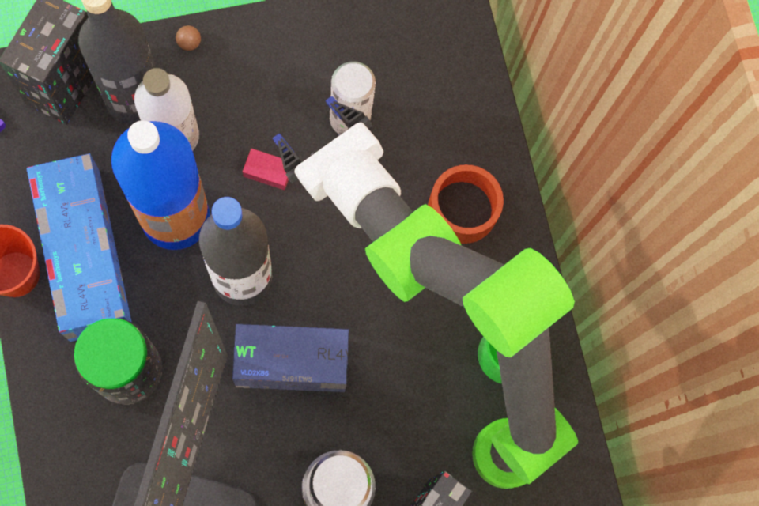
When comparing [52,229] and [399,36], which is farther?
[399,36]

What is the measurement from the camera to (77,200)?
1451 millimetres

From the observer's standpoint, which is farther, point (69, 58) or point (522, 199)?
point (522, 199)

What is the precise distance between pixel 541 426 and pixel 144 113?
0.599m

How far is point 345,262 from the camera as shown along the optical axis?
1522 millimetres

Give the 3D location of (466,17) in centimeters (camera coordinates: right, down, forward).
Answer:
(11.9, -31.9, 161.4)

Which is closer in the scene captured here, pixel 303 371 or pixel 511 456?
pixel 511 456

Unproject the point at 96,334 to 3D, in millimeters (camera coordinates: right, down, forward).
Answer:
(-319, 92, 1343)

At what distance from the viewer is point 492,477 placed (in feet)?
4.700

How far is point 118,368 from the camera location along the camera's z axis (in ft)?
4.383

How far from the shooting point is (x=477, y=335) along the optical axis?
1.509m

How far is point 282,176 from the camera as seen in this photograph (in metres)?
1.524

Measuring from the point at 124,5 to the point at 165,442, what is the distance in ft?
4.618

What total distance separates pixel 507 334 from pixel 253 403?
0.581 m

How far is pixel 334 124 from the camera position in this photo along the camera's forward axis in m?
1.539

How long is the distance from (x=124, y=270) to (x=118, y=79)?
0.818ft

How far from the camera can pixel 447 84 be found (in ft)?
5.214
